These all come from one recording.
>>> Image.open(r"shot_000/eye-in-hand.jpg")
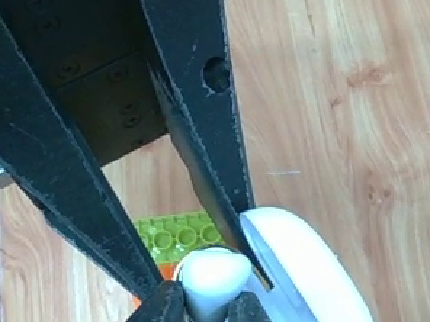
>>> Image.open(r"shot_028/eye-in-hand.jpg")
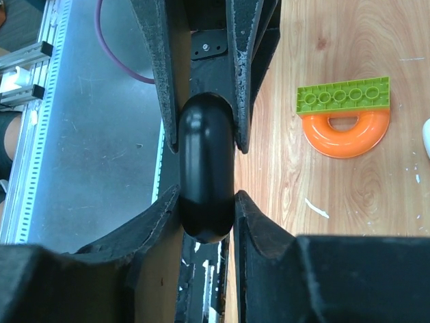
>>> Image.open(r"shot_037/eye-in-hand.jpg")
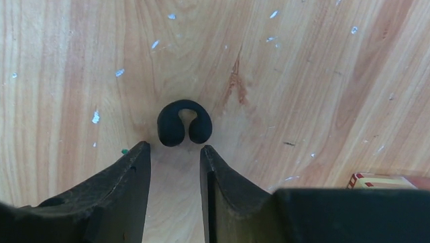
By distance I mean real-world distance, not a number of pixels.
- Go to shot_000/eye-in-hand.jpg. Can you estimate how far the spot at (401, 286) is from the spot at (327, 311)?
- Roughly 28.8 centimetres.
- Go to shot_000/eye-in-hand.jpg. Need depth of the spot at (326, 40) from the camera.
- Approximately 48.5 centimetres.
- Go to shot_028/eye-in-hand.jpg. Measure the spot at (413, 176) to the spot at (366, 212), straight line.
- Around 5.9 centimetres, point to point.
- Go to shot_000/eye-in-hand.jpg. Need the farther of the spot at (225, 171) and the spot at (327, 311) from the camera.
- My answer is the spot at (225, 171).
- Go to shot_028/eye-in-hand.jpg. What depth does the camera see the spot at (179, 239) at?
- Estimated at 9.7 centimetres.
